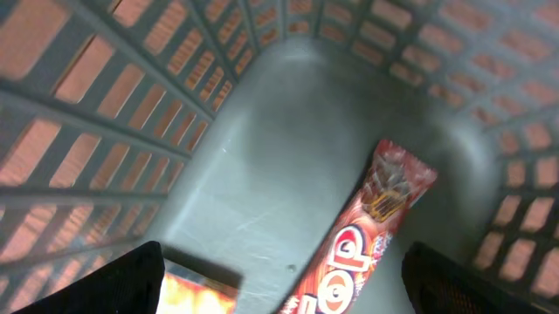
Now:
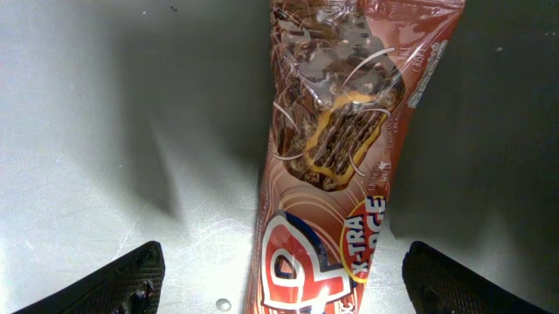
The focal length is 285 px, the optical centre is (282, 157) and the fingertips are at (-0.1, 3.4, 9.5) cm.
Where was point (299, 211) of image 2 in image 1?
[360, 227]
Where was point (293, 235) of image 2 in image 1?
[354, 235]
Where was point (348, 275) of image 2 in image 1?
[369, 261]
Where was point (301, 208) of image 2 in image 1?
[361, 226]
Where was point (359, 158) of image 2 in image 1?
[389, 214]
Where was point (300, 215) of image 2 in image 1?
[360, 228]
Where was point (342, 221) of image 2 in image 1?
[376, 236]
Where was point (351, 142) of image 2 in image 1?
[389, 207]
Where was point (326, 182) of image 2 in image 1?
[376, 217]
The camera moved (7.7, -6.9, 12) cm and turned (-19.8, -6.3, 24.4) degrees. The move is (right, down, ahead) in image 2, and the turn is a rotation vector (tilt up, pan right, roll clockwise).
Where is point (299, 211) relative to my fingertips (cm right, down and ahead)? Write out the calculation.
In image 1: (360, 227)
Lens distortion: small
With the camera's turn undone = (360, 227) rotated by (19.8, 6.3, -24.4) degrees = (396, 84)
Parallax in y = 84 − 211 = -127 px
Pixels from centre = 84 − 157 = -73 px
Depth = (focal length × move down − pixels from centre × move ahead) / parallax = (285 × (-6.9) − (-73) × 12) / (-127) = (-1966.5 − (-876)) / (-127) = -1090.5 / (-127) = 8.6 cm
Right of the camera = (x − centre x) × depth / focal length = (299 − 282) × 8.6 / 285 = 0.5 cm
Down from the camera = (y − centre y) × depth / focal length = (211 − 157) × 8.6 / 285 = 1.6 cm
From the fingertips = (right, down, depth) − fingertips = (0.5, 1.6, 8.6) − (-0.1, 3.4, 9.5) = (0.6, -1.8, -0.9) cm
Between the fingers? no
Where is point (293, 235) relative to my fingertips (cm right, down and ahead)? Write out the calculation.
In image 1: (354, 235)
Lens distortion: small
With the camera's turn undone = (354, 235) rotated by (19.8, 6.3, -24.4) degrees = (392, 94)
Parallax in y = 94 − 235 = -141 px
Pixels from centre = 94 − 157 = -63 px
Depth = (focal length × move down − pixels from centre × move ahead) / parallax = (285 × (-6.9) − (-63) × 12) / (-141) = (-1966.5 − (-756)) / (-141) = -1210.5 / (-141) = 8.6 cm
Right of the camera = (x − centre x) × depth / focal length = (293 − 282) × 8.6 / 285 = 0.3 cm
Down from the camera = (y − centre y) × depth / focal length = (235 − 157) × 8.6 / 285 = 2.4 cm
From the fingertips = (right, down, depth) − fingertips = (0.3, 2.4, 8.6) − (-0.1, 3.4, 9.5) = (0.4, -1.0, -0.9) cm
Between the fingers? maybe
